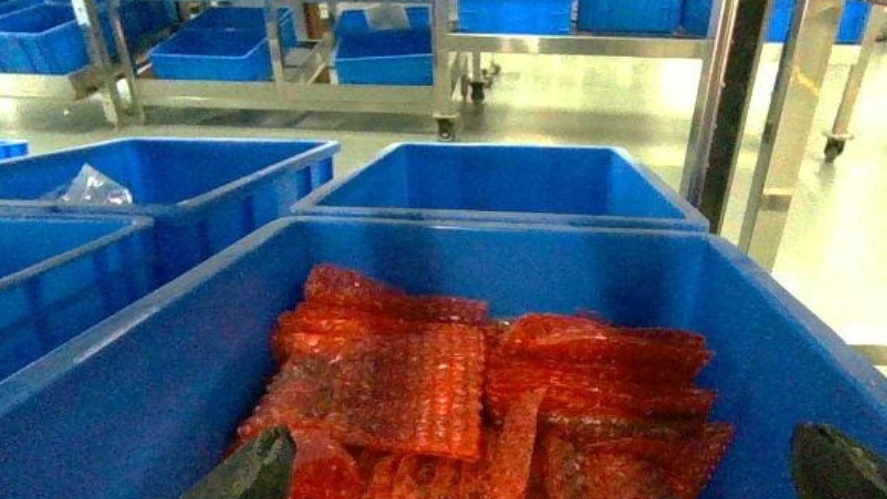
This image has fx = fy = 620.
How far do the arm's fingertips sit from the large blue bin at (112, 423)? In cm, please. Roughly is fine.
around 24 cm
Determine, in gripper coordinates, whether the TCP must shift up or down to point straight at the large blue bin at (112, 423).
down
